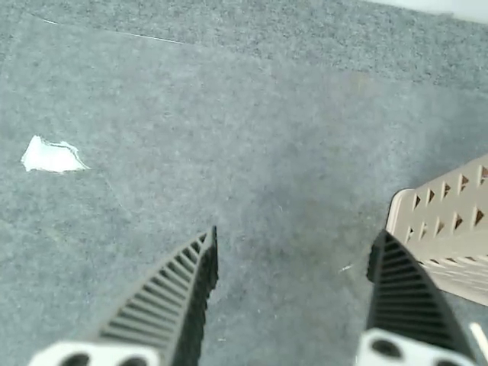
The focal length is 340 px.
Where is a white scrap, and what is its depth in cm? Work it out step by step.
Position in the image: (49, 155)
Endpoints: (54, 171), (56, 142)
Apparent size = sqrt((56 - 54)^2 + (171 - 142)^2) = 29 px
True size: about 2.3 cm
Distance = focal length * true size / apparent size = 340 * 2.3 / 29 = 27.0 cm
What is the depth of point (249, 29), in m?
0.329
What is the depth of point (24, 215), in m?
0.251
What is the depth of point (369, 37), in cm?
34.6
